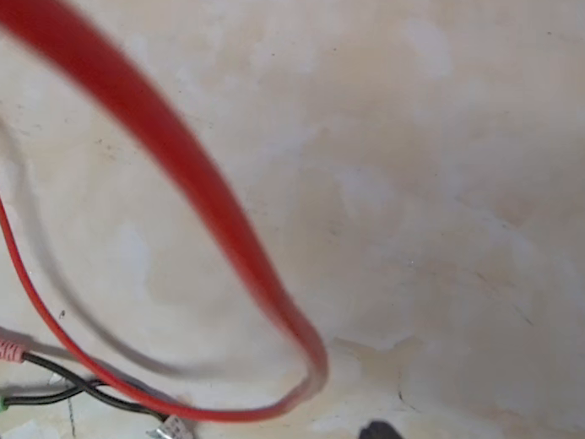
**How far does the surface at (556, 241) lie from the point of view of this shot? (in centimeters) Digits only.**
21.6

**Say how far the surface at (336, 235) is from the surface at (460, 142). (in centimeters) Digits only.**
5.5

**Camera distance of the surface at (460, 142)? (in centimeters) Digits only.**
22.1

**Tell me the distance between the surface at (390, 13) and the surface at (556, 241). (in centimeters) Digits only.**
9.6

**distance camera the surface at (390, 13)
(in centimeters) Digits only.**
22.9

